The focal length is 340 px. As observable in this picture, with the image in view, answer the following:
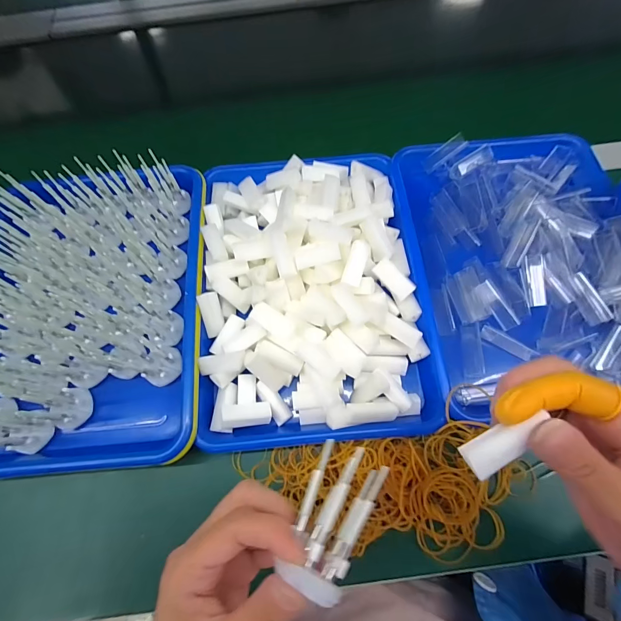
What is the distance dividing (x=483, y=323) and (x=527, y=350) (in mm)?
47

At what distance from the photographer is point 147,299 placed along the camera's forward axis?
35.7 centimetres

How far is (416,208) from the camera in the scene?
1.347ft

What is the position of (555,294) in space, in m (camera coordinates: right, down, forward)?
(0.260, -0.017, 0.363)

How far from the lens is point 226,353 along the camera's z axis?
337mm

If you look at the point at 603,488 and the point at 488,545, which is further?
the point at 488,545

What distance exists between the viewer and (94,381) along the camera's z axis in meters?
0.340

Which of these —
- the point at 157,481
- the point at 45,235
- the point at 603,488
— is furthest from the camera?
the point at 157,481

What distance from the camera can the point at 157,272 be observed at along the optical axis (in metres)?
0.368

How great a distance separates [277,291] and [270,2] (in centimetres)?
163.4

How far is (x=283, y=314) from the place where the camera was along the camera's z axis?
1.120 ft

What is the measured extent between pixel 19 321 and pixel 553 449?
454 mm

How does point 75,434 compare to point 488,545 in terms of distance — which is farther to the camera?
point 75,434

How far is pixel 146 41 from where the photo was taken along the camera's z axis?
3.479ft

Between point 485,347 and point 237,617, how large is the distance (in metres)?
0.317

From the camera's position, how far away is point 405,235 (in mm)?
384

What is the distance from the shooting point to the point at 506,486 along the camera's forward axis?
1.024 ft

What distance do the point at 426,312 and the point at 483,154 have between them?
8.53 inches

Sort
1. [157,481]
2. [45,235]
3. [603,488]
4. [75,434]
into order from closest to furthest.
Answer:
[603,488] < [75,434] < [45,235] < [157,481]

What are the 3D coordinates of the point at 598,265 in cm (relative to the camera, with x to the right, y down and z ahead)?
(29.5, -4.6, 34.9)

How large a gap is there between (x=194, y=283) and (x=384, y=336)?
7.95 inches

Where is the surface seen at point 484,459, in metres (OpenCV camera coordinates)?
(0.088, 0.076, 0.174)

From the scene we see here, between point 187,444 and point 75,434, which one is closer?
point 187,444
